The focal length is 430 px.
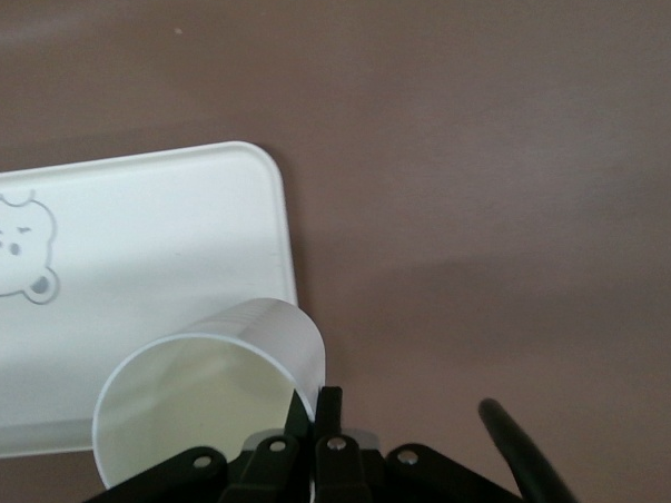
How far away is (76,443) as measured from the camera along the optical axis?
348 millimetres

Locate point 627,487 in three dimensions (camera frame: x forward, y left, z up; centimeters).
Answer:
(31.5, -21.9, -17.8)

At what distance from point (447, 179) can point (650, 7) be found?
180 mm

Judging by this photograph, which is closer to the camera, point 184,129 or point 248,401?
point 248,401

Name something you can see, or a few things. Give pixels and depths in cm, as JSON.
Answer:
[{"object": "tray", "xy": [131, 262], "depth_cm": 33.5}]

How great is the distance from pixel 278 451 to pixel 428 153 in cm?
24.7

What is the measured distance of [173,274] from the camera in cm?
33.2

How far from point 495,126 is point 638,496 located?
296mm

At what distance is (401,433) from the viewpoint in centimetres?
32.8

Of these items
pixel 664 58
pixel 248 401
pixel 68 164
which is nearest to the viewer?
pixel 248 401

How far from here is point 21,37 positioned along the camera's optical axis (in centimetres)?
33.3

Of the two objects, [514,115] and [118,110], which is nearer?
[514,115]

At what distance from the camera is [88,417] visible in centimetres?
34.8

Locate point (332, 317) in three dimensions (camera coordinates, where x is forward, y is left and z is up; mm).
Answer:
(326, 2, -50)

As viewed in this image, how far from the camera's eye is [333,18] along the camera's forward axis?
311 millimetres

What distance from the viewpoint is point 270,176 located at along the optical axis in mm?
317

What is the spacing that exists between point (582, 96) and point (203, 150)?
0.905ft

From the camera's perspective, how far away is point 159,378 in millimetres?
168
